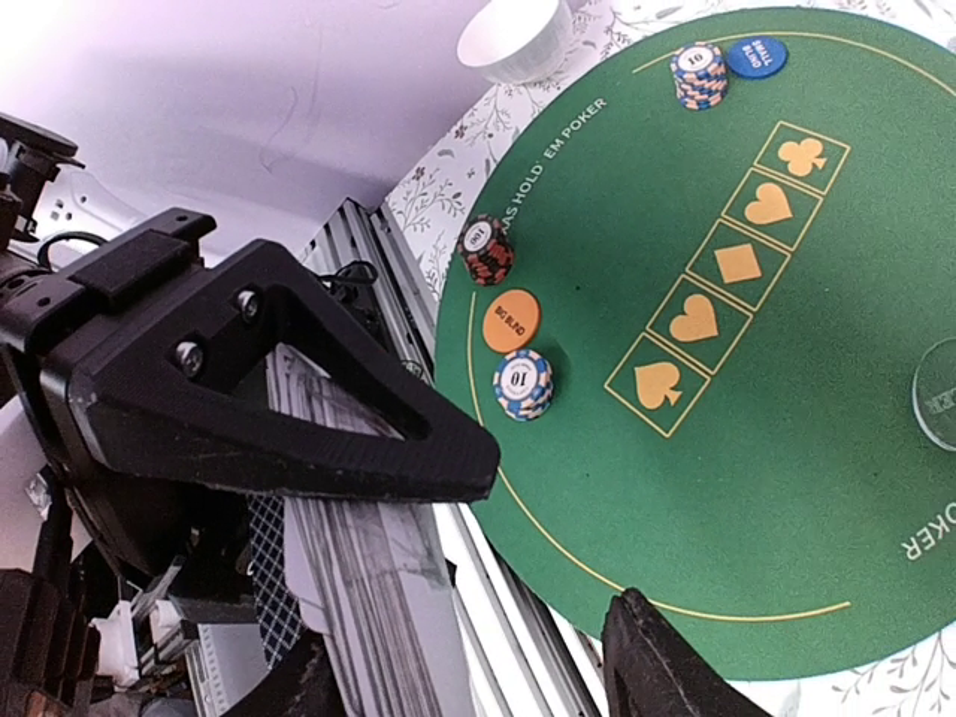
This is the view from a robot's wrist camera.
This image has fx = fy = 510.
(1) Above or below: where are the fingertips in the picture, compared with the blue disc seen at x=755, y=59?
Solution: Below
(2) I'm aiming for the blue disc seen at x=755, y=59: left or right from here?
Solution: Right
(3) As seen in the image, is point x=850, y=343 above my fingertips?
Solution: Yes
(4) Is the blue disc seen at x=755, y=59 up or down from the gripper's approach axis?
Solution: Up
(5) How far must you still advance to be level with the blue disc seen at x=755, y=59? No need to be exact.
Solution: 0.30 m
